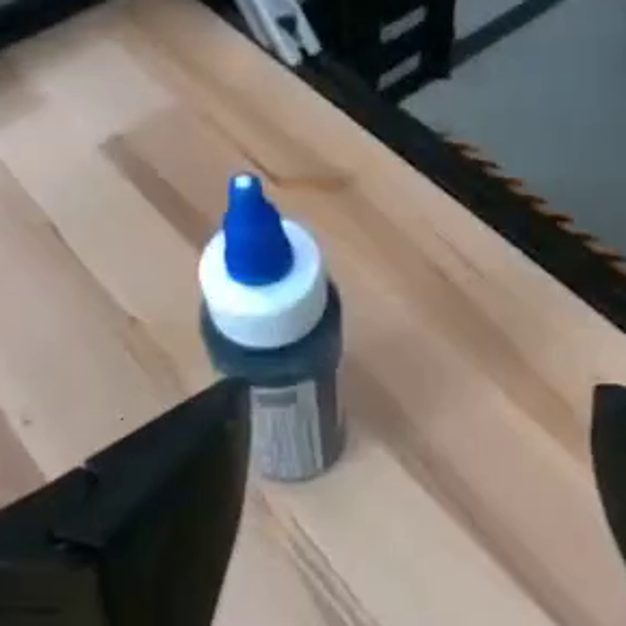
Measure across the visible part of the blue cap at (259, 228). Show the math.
Actual size ≈ 1.2 cm
Opposite edges: (224, 231), (282, 227)
Size in the image = √((282 - 224)² + (231 - 227)²) = 58 px
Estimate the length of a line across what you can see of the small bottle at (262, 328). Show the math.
Actual size ≈ 3.3 cm
Opposite edges: (202, 331), (340, 325)
Size in the image = √((340 - 202)² + (331 - 325)²) = 138 px
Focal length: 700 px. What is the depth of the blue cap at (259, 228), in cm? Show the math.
Depth = focal length × actual size / size in the image = 700 × 1.2 / 58 = 14.5 cm
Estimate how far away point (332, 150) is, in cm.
30.5
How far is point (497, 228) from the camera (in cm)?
28.2
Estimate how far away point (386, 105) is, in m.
0.32
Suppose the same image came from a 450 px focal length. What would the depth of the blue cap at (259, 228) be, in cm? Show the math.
Depth = focal length × actual size / size in the image = 450 × 1.2 / 58 = 9.3 cm
